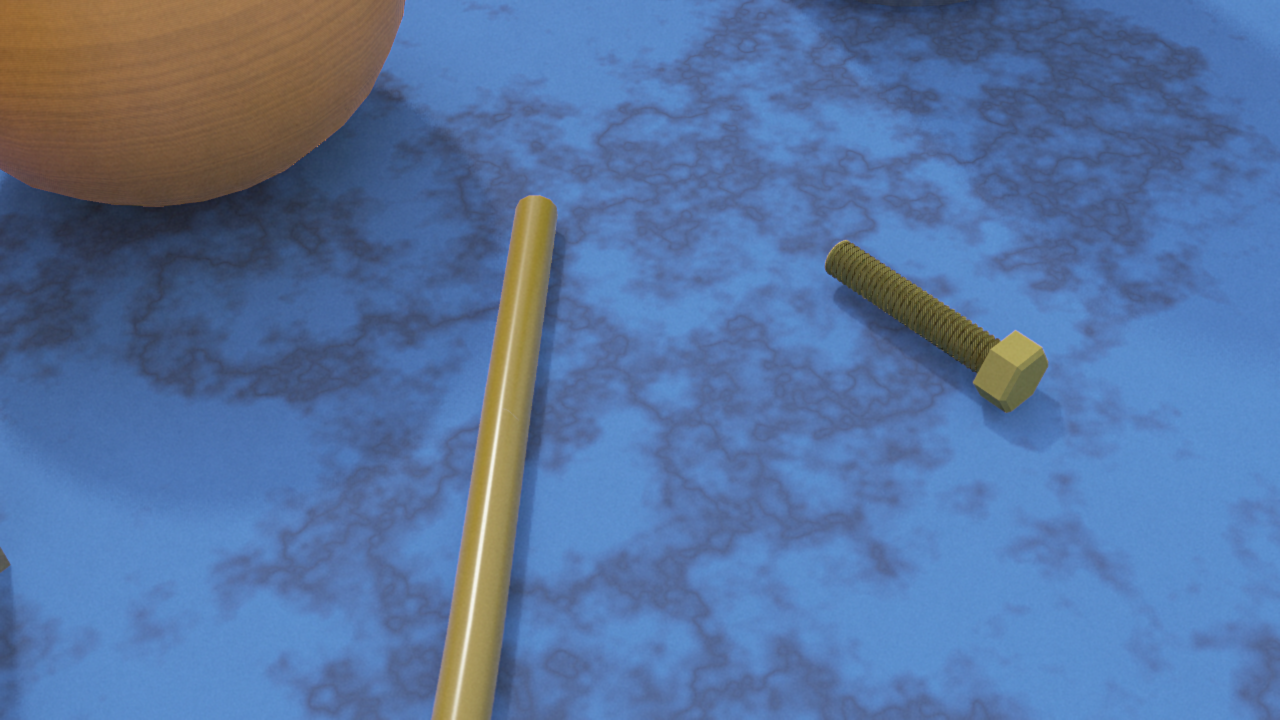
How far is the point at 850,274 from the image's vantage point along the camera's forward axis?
211 millimetres

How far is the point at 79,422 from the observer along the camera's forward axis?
0.20 m

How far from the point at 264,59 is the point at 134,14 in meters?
0.02

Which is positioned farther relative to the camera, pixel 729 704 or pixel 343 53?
pixel 343 53

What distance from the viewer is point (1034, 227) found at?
0.739ft

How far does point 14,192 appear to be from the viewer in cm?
23.7

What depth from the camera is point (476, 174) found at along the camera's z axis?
238 mm

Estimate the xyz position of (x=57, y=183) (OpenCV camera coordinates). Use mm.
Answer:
(-84, -26, 207)

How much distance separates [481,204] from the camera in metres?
0.23

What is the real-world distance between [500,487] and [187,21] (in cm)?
7.4

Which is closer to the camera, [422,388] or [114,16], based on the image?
[114,16]

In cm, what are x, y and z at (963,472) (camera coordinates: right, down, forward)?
(4.3, 1.5, 19.1)

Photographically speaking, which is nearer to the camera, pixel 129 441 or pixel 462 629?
pixel 462 629

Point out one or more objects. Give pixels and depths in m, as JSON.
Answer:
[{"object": "bolt", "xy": [945, 328], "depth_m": 0.201}]

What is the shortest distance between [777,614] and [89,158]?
4.46 inches

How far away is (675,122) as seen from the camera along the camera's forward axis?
0.807 ft

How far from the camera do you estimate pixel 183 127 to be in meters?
0.20

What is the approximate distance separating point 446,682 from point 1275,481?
111 millimetres
